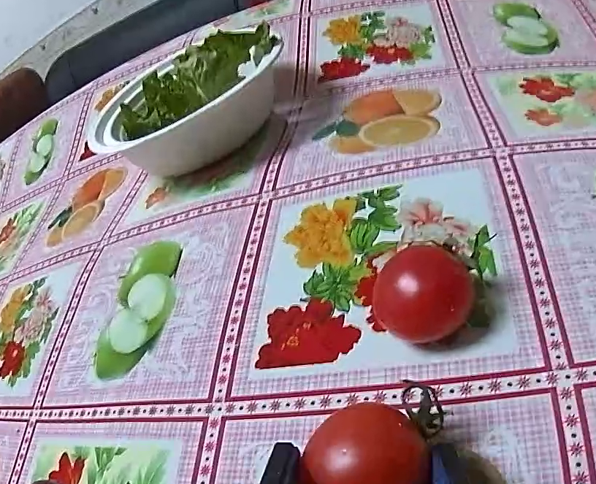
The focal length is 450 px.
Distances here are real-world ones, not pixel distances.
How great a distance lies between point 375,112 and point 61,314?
0.758 feet

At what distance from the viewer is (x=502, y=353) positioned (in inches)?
5.21

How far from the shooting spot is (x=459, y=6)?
0.340 m

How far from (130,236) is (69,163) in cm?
20.9

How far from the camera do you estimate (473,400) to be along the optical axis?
0.409ft

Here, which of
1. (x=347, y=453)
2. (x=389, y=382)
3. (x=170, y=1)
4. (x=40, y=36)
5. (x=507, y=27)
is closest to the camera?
(x=347, y=453)

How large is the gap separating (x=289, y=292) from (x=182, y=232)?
0.304 feet

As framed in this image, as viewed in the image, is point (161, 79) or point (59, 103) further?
point (59, 103)

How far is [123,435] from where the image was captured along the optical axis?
0.544 feet

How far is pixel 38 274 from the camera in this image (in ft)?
0.986

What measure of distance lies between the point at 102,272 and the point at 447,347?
0.208m

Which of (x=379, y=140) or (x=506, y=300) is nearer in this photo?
(x=506, y=300)

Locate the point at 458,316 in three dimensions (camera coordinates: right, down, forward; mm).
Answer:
(50, 22, 133)

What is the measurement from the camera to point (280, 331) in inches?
6.85

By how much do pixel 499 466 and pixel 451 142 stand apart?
0.553 ft

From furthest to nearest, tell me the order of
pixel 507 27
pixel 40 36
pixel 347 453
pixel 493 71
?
pixel 40 36 > pixel 507 27 > pixel 493 71 > pixel 347 453

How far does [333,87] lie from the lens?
32.4 cm

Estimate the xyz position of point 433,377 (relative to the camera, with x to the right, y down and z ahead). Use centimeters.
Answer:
(4.4, 4.4, 13.6)

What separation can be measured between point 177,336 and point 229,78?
17.2 centimetres

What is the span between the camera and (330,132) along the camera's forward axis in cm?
27.6

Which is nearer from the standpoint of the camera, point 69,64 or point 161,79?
point 161,79

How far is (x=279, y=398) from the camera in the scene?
153 millimetres

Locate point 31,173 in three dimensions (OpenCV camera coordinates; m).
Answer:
(-0.301, -0.093, 0.444)
